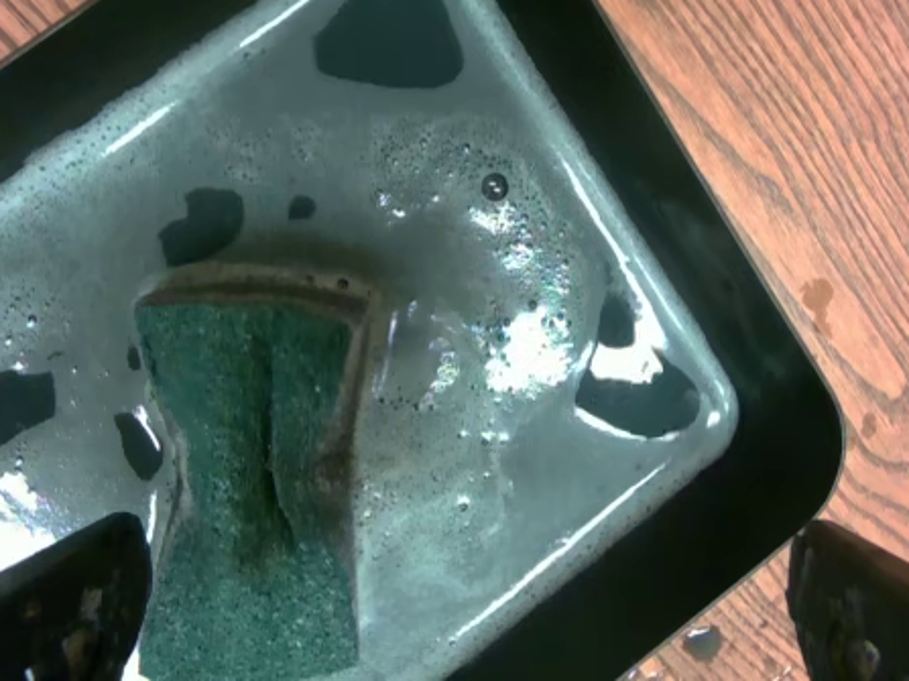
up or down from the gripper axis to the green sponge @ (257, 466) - down
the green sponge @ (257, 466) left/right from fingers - 5cm left
